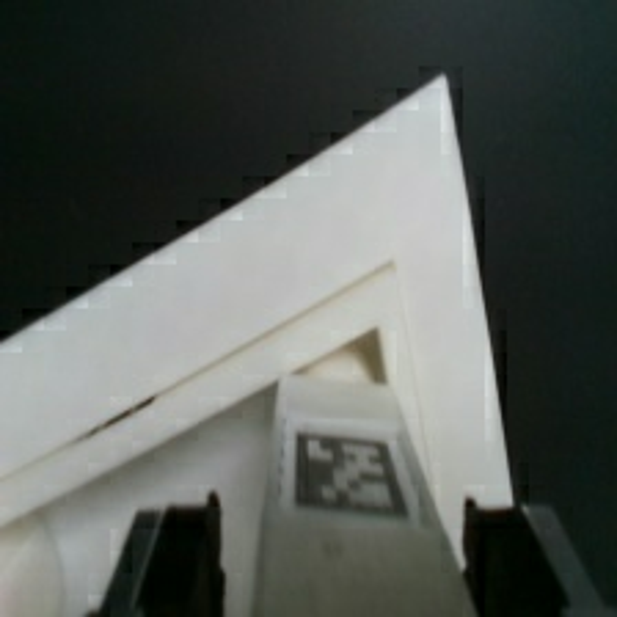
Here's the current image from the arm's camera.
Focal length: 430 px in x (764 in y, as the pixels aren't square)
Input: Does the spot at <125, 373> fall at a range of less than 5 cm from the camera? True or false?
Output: False.
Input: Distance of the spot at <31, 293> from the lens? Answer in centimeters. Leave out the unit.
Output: 14.1
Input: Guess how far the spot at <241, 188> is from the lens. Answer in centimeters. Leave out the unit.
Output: 13.7
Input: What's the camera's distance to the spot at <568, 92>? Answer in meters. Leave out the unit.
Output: 0.133
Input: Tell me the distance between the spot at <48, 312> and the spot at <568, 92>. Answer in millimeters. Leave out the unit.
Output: 169
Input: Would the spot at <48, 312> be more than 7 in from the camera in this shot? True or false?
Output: False.
